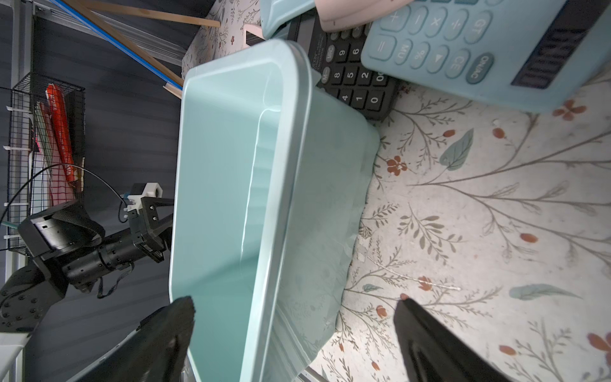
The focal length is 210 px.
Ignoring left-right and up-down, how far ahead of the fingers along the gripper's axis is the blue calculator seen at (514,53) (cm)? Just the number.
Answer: 9.3
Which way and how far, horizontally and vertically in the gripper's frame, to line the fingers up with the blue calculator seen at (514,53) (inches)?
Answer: 5.3 right; 3.8 up
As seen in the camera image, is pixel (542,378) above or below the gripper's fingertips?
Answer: below
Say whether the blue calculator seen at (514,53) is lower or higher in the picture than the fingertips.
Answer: higher
